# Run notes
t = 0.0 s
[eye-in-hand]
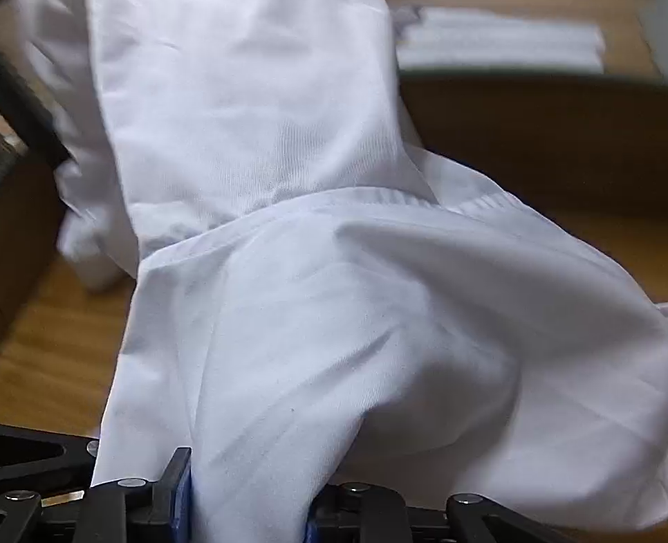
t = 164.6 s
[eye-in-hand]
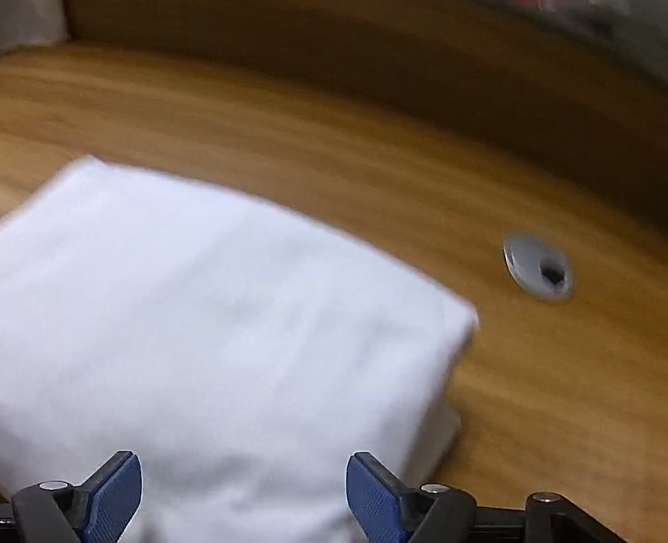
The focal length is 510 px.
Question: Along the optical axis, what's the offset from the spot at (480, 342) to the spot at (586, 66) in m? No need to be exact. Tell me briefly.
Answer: by 0.09 metres

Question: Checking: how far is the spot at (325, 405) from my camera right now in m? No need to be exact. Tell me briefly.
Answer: The spot at (325, 405) sits about 0.17 metres away.

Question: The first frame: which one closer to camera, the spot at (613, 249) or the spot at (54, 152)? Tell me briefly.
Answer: The spot at (613, 249) is nearer the lens.

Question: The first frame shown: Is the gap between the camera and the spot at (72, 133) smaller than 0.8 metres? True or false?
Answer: True.

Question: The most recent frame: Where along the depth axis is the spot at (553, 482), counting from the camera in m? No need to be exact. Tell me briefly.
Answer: The depth is 0.24 metres.

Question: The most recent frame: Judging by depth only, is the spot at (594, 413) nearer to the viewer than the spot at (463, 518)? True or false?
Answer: False.

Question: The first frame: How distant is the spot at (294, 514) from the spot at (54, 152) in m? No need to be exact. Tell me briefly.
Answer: About 0.59 metres, straight-line.

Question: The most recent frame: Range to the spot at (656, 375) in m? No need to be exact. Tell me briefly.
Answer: It's roughly 0.30 metres from the lens.

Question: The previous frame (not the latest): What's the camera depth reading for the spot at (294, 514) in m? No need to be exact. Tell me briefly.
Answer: 0.09 metres, roughly.

